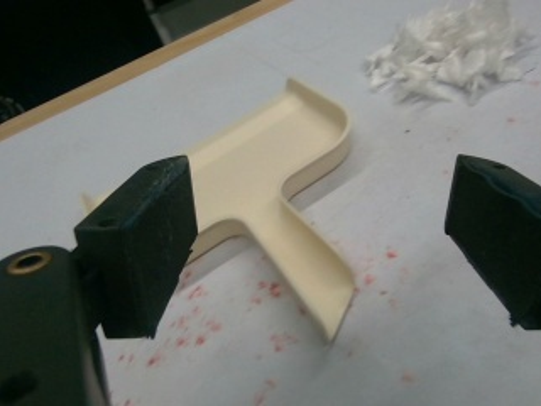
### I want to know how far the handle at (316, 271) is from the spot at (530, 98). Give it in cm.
Looks like 18.3 cm.

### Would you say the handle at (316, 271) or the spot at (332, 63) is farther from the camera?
The spot at (332, 63), it's more distant.

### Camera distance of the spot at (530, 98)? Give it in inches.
That's 8.9 in.

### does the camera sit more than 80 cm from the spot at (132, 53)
yes

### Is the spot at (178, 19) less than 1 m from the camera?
no

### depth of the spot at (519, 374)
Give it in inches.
About 5.2 in.

